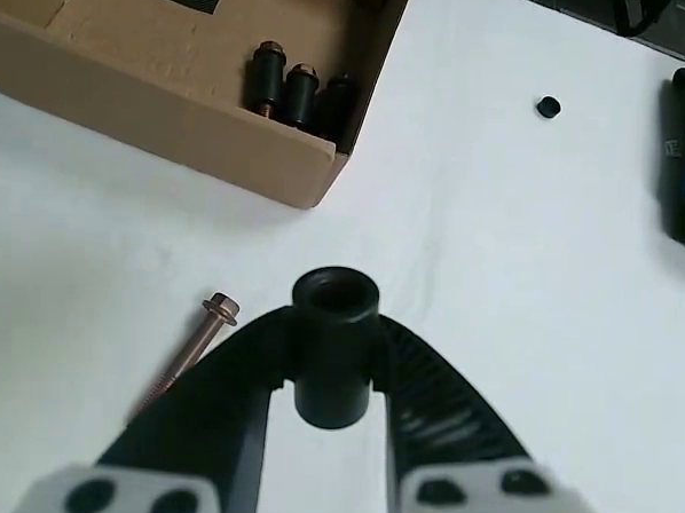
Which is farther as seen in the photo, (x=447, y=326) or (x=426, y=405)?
(x=447, y=326)

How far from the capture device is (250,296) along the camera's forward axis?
0.276m

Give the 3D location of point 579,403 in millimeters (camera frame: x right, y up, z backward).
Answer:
(138, -86, -301)

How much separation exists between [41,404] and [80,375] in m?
0.019

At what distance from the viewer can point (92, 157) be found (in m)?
0.282

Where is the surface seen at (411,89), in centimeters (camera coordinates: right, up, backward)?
(4.8, 11.6, -35.7)

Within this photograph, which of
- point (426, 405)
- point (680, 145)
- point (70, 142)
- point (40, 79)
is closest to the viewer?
point (426, 405)

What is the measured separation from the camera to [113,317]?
256 millimetres

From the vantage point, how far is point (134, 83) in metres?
0.235

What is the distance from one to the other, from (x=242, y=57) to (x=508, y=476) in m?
0.308

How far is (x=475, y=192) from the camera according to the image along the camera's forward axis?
338 mm

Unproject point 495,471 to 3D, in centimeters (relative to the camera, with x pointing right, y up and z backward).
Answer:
(2.4, -3.4, -8.1)

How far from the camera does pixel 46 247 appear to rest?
0.852ft

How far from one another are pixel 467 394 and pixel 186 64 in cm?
28.5

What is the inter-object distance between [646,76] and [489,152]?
0.186 metres

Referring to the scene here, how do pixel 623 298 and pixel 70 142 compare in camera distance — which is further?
pixel 623 298

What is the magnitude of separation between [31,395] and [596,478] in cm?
29.1

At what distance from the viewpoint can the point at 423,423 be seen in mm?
92

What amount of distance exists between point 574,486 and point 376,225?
0.182 m

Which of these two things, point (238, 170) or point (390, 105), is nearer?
point (238, 170)

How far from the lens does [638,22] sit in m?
1.466

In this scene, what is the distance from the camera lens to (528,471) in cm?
8.1

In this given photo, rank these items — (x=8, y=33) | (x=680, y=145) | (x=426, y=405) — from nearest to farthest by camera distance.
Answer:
(x=426, y=405) → (x=8, y=33) → (x=680, y=145)
